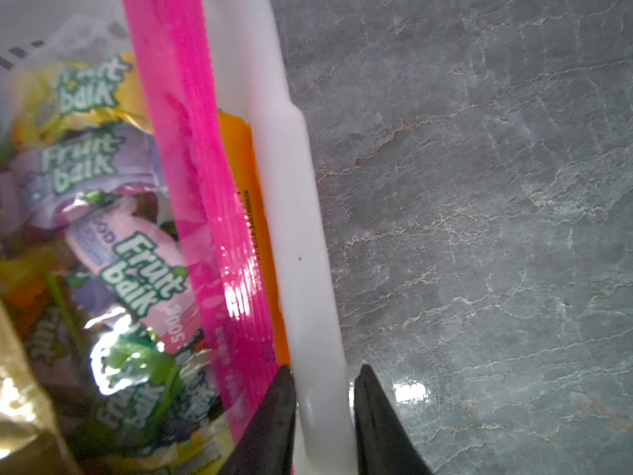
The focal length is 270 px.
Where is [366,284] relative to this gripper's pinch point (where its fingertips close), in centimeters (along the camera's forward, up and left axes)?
(8.6, 1.9, -3.2)

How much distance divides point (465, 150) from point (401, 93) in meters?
0.05

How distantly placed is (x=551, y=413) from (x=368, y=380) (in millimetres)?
173

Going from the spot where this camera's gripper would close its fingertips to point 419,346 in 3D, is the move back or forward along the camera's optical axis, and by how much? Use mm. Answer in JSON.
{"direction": "forward", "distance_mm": 84}

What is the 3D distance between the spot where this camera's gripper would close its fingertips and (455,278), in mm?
121

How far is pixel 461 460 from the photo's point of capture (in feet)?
0.60

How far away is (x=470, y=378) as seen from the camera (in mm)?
178

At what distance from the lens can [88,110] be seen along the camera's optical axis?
0.07 metres

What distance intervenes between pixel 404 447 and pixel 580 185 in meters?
0.19

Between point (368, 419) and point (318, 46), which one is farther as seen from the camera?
point (318, 46)

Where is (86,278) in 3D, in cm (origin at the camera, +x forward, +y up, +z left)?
(7.4, -1.0, 6.2)

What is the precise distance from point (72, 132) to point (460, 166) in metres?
0.19

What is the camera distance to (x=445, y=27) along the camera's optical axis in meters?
0.17

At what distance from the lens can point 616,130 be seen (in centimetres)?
15.7

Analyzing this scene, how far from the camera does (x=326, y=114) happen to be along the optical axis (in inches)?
7.09

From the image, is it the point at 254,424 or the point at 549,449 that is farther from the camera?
the point at 549,449

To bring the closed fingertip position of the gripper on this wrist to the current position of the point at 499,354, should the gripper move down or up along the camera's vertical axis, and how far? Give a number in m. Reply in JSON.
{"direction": "down", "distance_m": 0.023}

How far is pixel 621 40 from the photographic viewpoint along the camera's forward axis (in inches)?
6.04

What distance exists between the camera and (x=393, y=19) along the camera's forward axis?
0.559 feet

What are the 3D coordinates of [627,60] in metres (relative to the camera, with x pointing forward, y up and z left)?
(0.154, 0.099, -0.188)

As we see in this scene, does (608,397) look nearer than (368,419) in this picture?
No

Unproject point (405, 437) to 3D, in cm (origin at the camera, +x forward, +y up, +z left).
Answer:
(6.7, -4.6, -2.2)

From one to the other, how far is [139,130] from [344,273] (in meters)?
0.14

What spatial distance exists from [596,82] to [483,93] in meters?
0.07

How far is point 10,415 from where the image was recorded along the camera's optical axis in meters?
0.08
